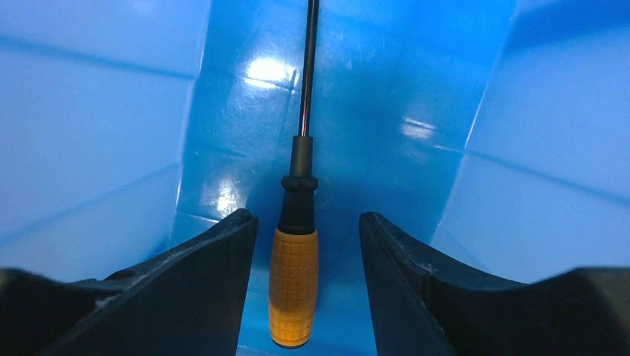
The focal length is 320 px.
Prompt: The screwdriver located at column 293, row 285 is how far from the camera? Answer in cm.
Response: roughly 14.0 cm

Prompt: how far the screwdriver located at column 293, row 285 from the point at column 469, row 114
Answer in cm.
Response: roughly 11.1 cm

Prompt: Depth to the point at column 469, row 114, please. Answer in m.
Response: roughly 0.147 m

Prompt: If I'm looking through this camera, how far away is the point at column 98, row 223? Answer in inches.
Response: roughly 6.2 in

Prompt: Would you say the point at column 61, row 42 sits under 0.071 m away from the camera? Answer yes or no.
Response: no

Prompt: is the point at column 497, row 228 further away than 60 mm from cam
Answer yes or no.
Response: yes

